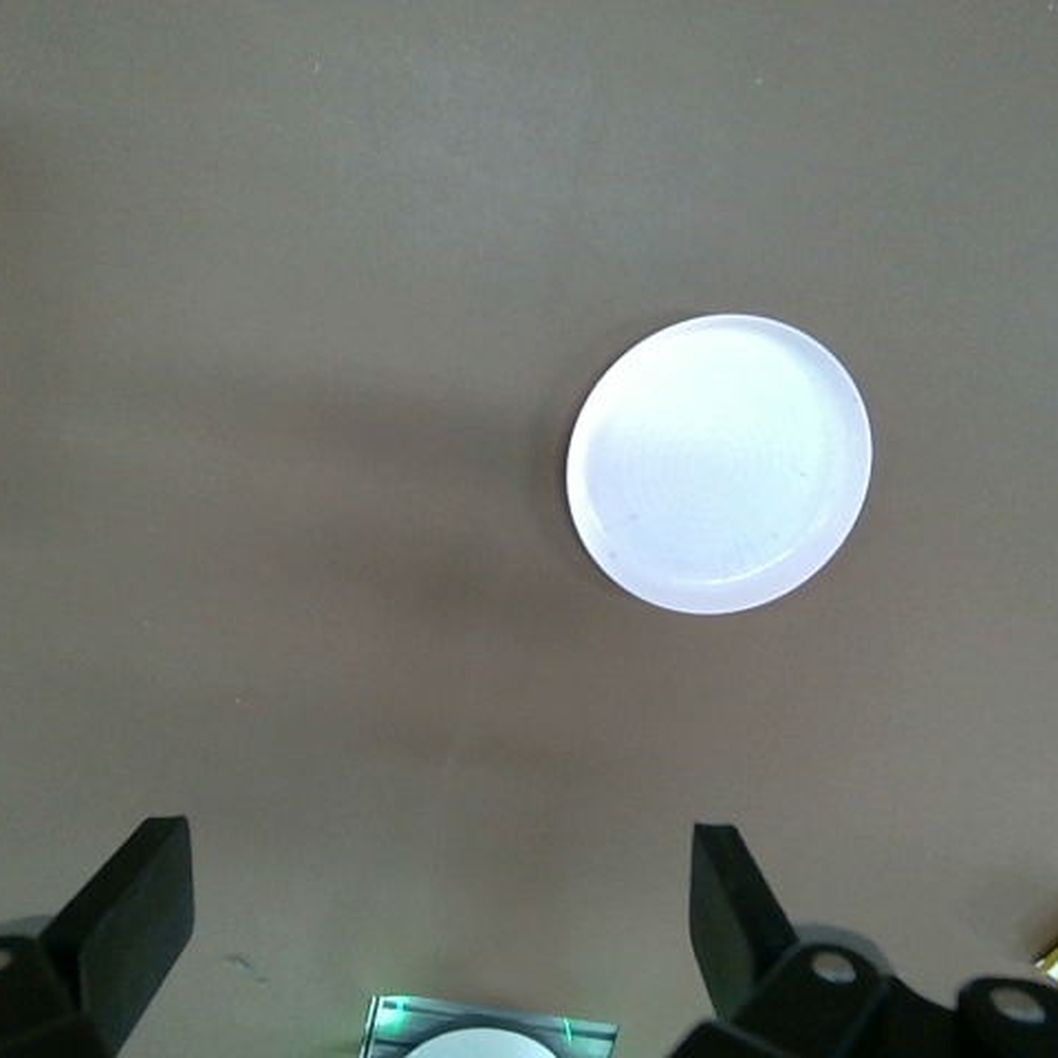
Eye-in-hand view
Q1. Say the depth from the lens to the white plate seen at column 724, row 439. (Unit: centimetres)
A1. 52.4 centimetres

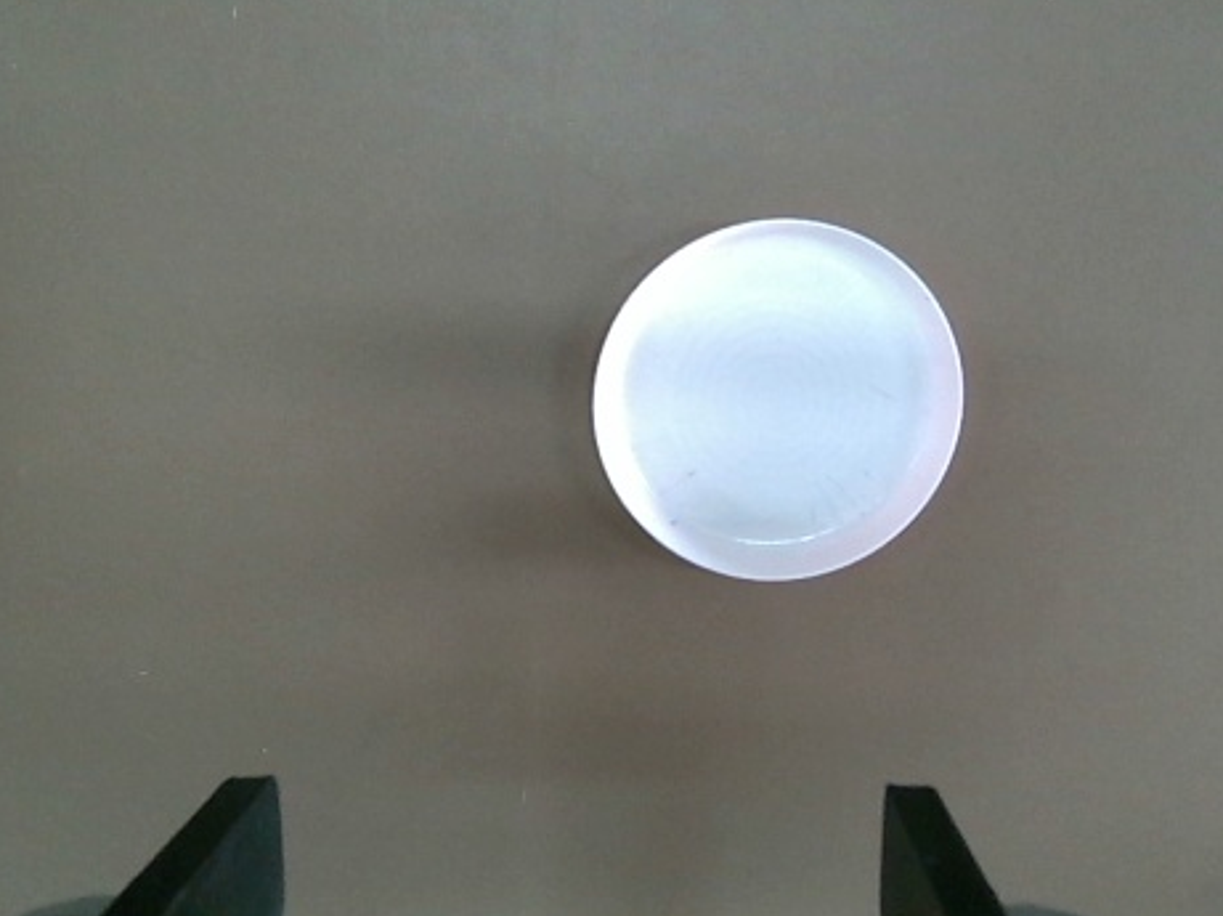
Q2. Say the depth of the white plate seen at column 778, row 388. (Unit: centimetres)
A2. 52.7 centimetres

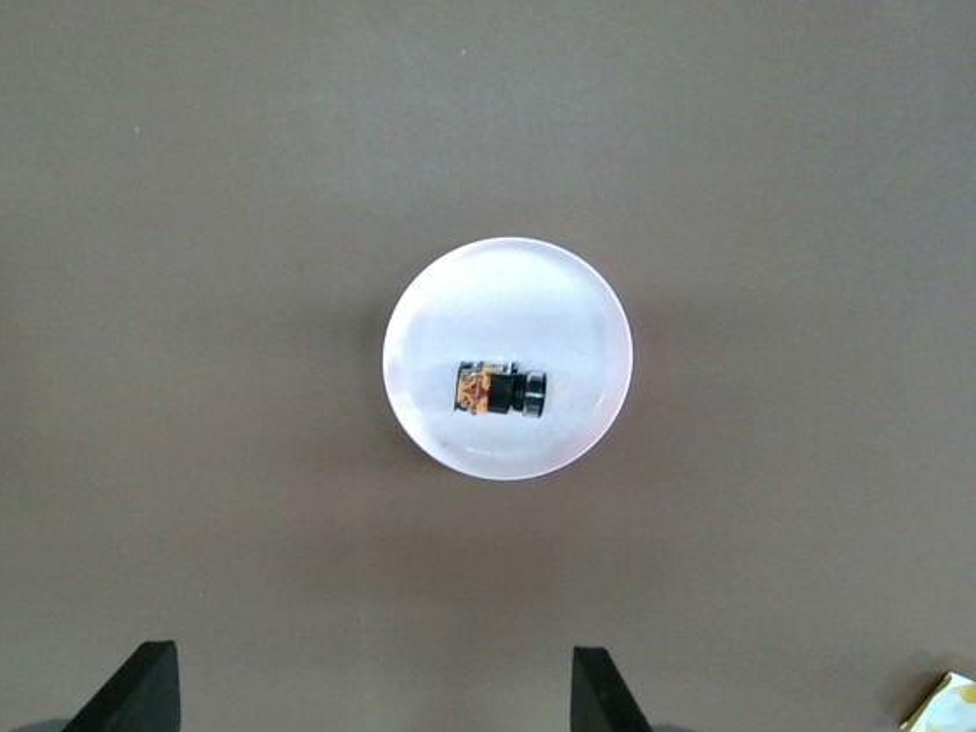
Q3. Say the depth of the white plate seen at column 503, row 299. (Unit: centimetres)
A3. 50.0 centimetres

